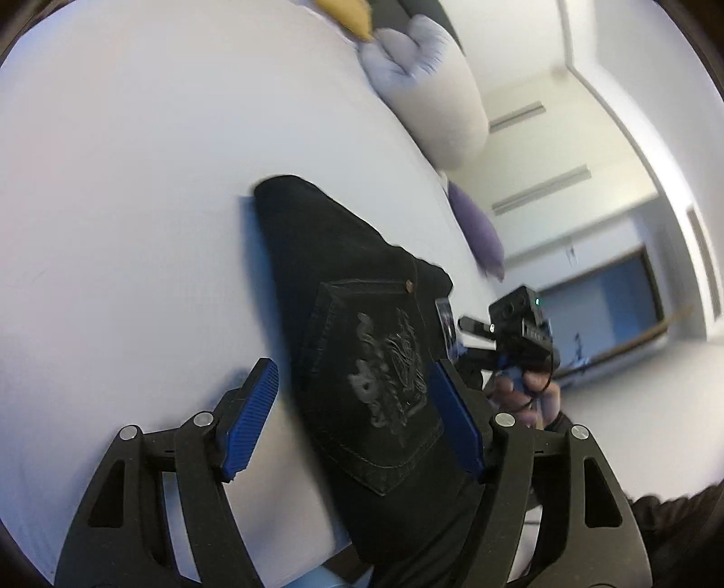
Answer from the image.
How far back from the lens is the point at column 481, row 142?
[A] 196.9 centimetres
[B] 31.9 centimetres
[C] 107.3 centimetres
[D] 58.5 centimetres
[C]
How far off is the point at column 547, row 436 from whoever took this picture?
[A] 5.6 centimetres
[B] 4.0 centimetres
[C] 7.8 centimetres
[C]
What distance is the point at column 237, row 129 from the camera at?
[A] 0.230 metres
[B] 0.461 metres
[A]
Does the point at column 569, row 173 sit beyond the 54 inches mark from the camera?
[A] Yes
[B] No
[A]
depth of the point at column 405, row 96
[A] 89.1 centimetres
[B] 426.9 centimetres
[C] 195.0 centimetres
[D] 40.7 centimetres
[A]
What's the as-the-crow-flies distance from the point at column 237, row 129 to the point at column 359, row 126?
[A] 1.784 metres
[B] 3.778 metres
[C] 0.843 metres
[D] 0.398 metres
[D]
